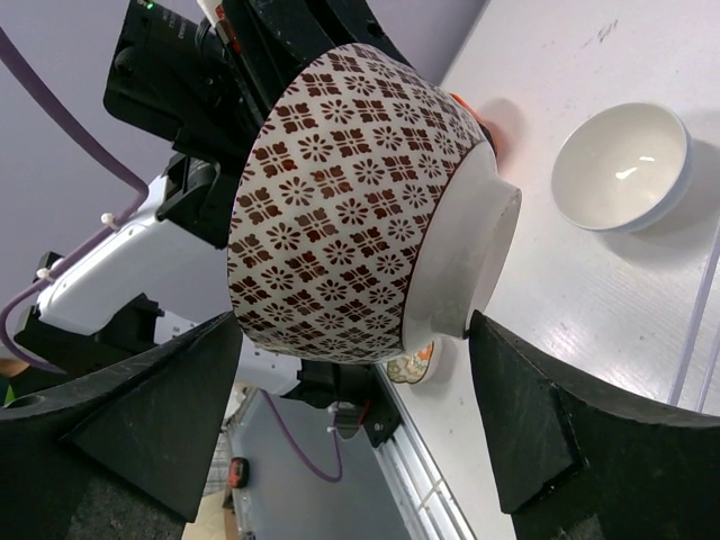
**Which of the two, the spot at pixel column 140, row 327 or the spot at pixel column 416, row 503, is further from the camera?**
The spot at pixel column 416, row 503

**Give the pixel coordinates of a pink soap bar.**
No pink soap bar in view

